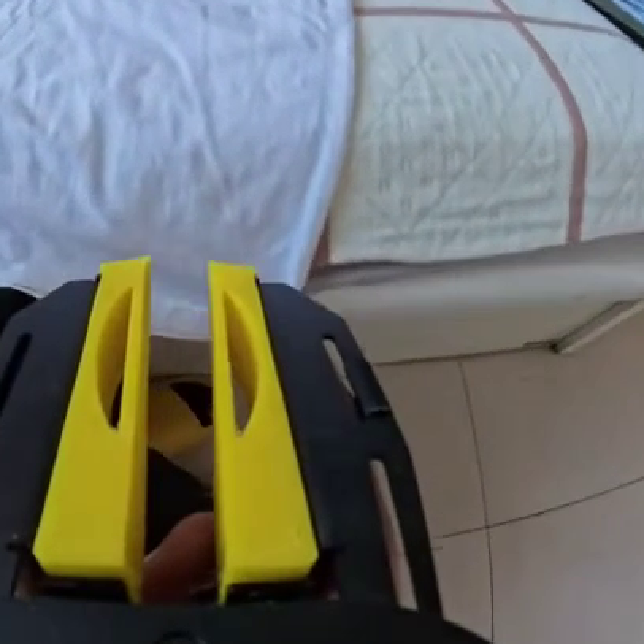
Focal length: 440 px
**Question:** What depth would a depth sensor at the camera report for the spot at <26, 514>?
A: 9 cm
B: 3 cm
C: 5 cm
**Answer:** C

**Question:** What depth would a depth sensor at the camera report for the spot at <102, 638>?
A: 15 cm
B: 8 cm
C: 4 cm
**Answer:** C

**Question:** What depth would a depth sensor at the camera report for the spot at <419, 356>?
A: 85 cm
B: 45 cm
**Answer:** A

